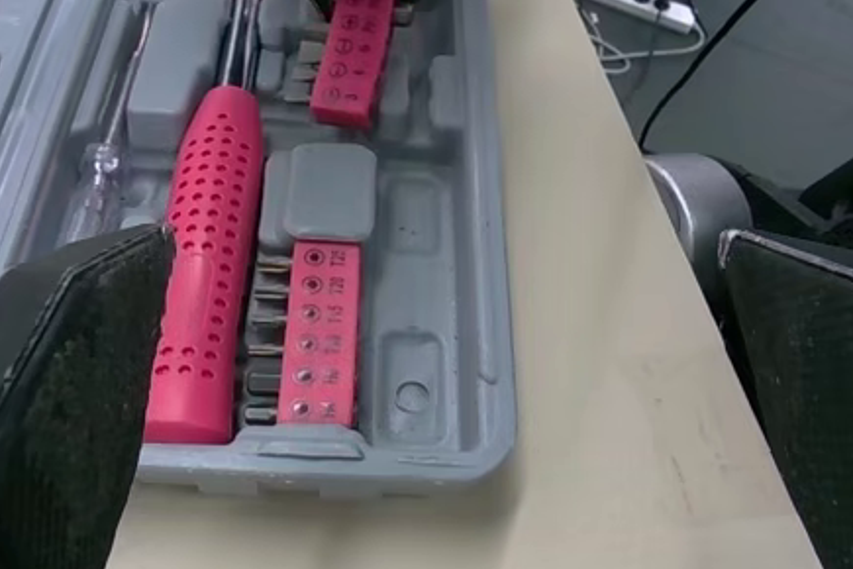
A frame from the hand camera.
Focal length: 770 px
The breadth of the pink bit strip at (320,332) is about 1.7cm.
